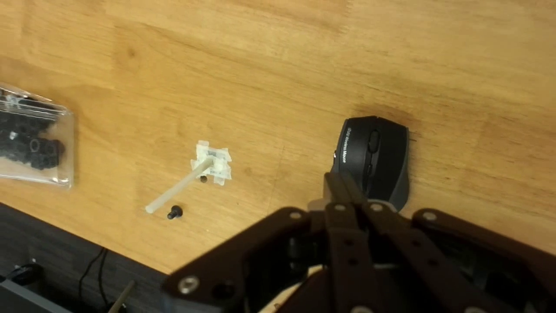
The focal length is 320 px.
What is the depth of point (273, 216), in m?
0.120
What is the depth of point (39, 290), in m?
1.899
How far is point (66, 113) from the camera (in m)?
0.387
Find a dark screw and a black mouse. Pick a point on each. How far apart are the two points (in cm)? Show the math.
Dark screw: pixel (176, 212), depth: about 38.0 cm
Black mouse: pixel (371, 152), depth: about 26.3 cm
Difference in the image plane: about 21.0 cm
Depth difference = 38.0 - 26.3 = 11.7 cm
Total distance = sqrt(difference in the image plane^2 + depth difference^2) = sqrt(21.0^2 + 11.7^2) = 24.0 cm
